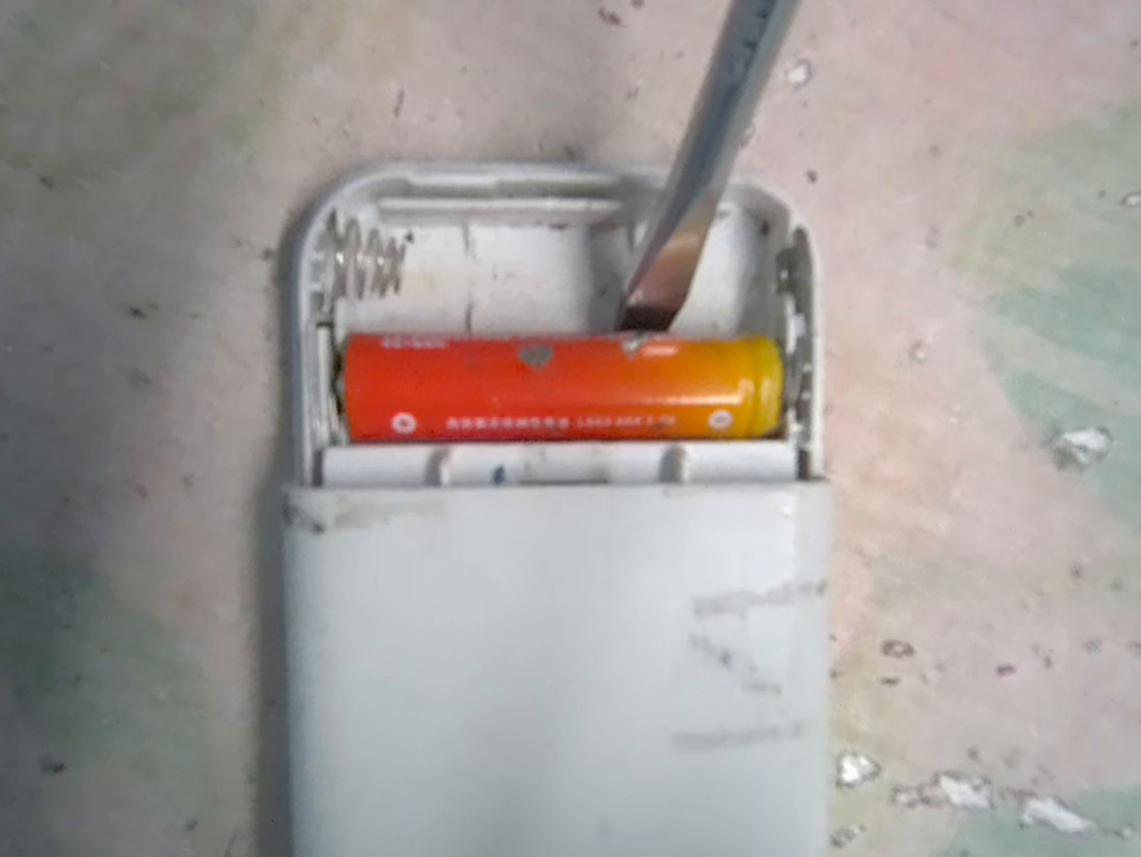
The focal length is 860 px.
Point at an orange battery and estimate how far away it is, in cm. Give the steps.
Pixel: (421, 388)
Endpoints: (341, 388), (782, 386)
Size in the image = √((782 - 341)² + (388 - 386)²) = 441 px
True size ≈ 4.5 cm
Distance from the camera = focal length × true size / size in the image = 860 × 4.5 / 441 = 8.8 cm
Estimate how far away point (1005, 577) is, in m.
0.10
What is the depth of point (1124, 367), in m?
0.10
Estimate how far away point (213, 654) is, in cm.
9.6
